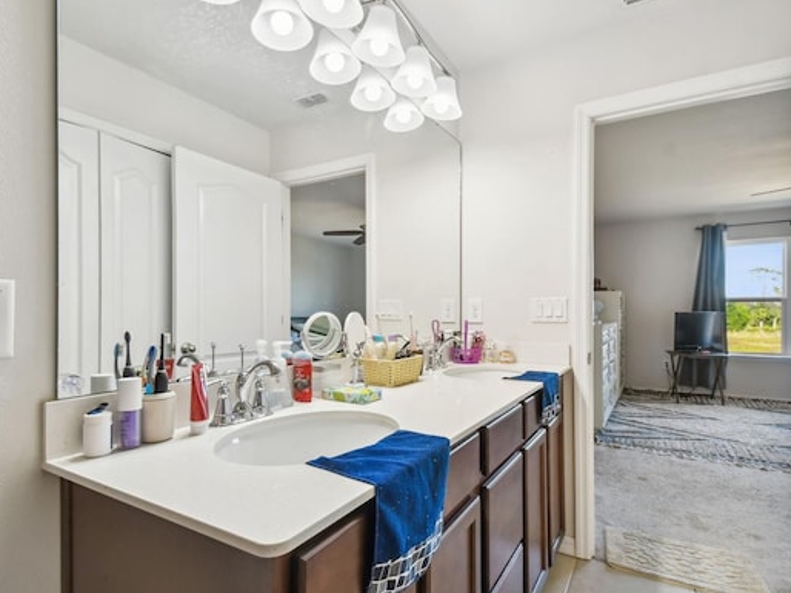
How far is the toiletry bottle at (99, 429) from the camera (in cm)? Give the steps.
Edge pixels: (99, 403), (99, 456)
Physical size ≈ 10.2 cm
Apparent size = 456 − 403 = 53 px
Focal length ≈ 440 px
Depth = focal length × physical size / apparent size = 440 × 10.2 / 53 = 84.7 cm
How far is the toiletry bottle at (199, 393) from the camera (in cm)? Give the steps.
Edge pixels: (200, 362), (199, 434)
Physical size ≈ 16.6 cm
Apparent size = √((200 − 199)² + (434 − 362)²) = 72 px
Depth = focal length × physical size / apparent size = 440 × 16.6 / 72 = 101.4 cm
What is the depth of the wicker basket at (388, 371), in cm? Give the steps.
Edge pixels: (362, 374), (422, 369)
Physical size ≈ 21.8 cm
Apparent size = √((422 − 362)² + (374 − 369)²) = 60 px
Depth = focal length × physical size / apparent size = 440 × 21.8 / 60 = 159.9 cm
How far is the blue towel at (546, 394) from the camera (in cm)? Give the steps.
Edge pixels: (523, 372), (556, 415)
Physical size ≈ 21.4 cm
Apparent size = √((556 − 523)² + (415 − 372)²) = 54 px
Depth = focal length × physical size / apparent size = 440 × 21.4 / 54 = 174.4 cm
